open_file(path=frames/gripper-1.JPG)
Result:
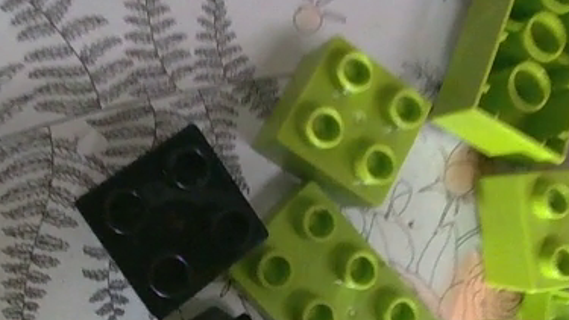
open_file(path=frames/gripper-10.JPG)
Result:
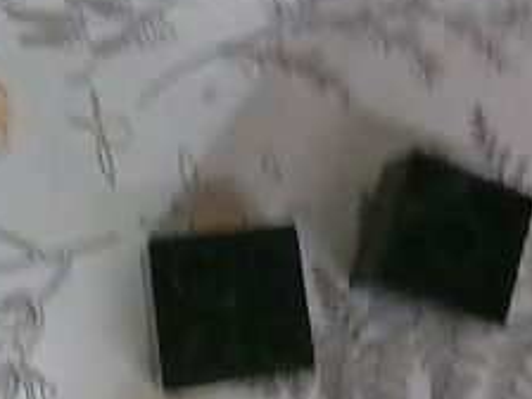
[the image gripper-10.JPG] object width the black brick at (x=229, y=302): 31 millimetres
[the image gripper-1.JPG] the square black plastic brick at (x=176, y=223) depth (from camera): 127 millimetres
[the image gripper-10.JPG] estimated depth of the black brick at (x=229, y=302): 188 millimetres
